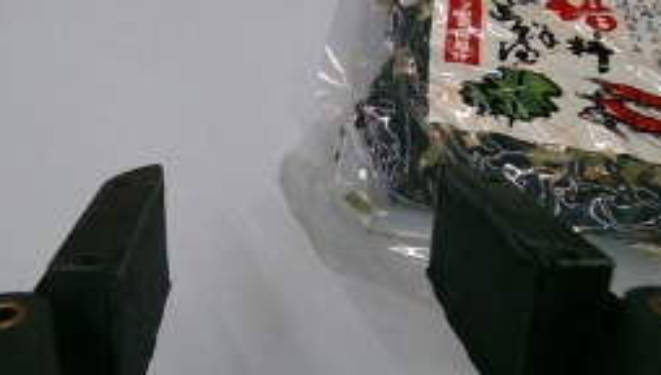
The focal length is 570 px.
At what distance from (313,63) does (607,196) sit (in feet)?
0.396

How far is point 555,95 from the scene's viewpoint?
214mm

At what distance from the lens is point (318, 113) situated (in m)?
0.225

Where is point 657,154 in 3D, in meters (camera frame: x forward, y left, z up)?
(0.202, -0.106, 0.011)

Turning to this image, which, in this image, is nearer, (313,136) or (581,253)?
(581,253)

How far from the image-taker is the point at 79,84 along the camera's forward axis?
228 mm

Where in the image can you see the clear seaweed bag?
[560, 50]

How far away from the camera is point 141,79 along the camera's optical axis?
0.761ft

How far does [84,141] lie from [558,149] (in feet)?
0.561

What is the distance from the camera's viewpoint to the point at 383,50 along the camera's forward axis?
226 millimetres

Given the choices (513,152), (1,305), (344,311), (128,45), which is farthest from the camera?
(128,45)

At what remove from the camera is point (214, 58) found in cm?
24.2

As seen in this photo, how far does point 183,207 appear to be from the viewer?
0.640 ft

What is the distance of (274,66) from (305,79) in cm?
1.6

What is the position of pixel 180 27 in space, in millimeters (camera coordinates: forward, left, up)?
(253, 70, 74)

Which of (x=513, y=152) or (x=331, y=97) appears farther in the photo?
(x=331, y=97)

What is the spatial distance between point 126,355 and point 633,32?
0.238 m

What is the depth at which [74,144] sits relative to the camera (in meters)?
0.209
